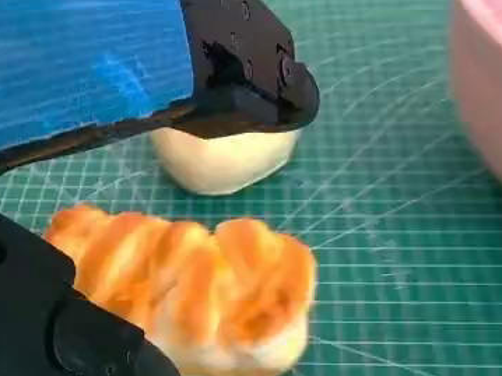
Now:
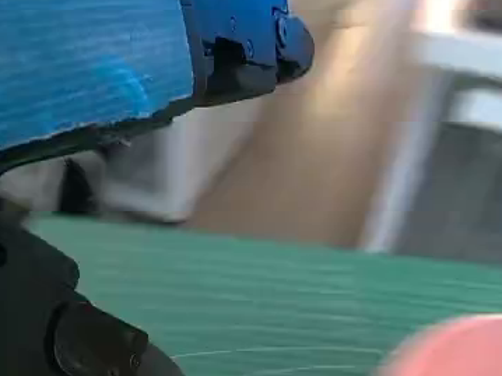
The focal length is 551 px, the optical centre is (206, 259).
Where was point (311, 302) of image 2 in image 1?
out of view
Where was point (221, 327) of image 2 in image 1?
[290, 6]
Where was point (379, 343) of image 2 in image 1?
[454, 0]
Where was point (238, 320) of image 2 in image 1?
out of view
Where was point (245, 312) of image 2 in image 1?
out of view
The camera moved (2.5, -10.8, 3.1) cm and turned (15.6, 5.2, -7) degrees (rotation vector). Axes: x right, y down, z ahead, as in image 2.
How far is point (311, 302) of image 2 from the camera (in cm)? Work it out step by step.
Match in image 1: out of view, so can't triangulate
Depth ≈ 41.0 cm
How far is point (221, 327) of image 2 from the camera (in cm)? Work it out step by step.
Match in image 1: (290, 6)
Lens distortion: small
Without the rotation = (290, 6) rotated by (-15.6, -5.2, 7) degrees = (254, 180)
Parallax in y = 180 − 327 = -147 px
Pixels from centre = 180 − 259 = -79 px
Depth = (focal length × move down − pixels from centre × move ahead) / parallax = (551 × (-10.8) − (-79) × 3.1) / (-147) = (-5950.8 − (-244.9)) / (-147) = -5705.9 / (-147) = 38.8 cm
